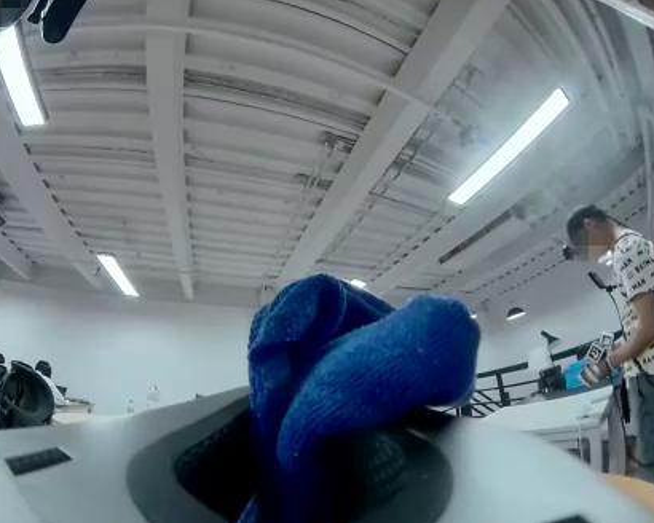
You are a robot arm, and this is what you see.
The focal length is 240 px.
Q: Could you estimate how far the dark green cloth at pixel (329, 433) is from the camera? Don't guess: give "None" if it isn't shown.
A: None
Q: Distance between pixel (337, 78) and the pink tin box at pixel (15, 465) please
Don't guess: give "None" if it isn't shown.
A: None
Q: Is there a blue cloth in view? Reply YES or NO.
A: YES
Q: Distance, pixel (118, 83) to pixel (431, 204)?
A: 10.5 feet
